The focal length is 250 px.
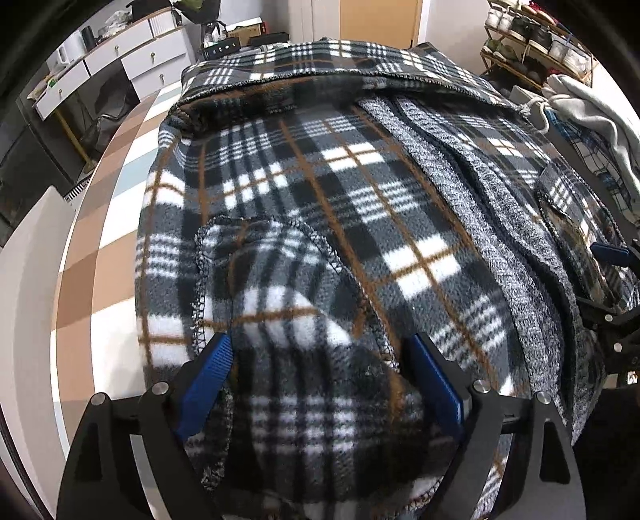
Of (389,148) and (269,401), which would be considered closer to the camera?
(269,401)

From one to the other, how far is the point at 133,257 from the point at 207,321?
10.7 centimetres

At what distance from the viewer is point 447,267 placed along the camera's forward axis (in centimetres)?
12.5

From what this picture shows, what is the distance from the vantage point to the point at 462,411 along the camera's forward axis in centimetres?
6.0

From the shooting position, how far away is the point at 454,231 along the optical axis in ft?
0.448

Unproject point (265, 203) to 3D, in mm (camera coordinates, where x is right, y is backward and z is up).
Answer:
(-35, -155, 46)

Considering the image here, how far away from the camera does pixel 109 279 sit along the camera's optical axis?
15.1 centimetres

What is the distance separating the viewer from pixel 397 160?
0.169 metres

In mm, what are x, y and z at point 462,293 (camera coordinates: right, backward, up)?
(76, -117, -10)

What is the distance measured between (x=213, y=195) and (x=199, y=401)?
0.466ft

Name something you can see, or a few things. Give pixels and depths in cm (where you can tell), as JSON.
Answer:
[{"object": "big plaid fleece", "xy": [340, 192], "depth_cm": 15.4}, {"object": "whole table", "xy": [92, 256]}]

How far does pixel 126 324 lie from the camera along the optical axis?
0.138m

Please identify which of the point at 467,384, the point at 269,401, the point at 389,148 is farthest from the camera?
the point at 389,148

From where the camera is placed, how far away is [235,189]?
0.542 feet

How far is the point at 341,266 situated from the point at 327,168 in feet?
0.269

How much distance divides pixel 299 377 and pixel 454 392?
62mm

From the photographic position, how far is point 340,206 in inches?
5.84

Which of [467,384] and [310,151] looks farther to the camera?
[310,151]
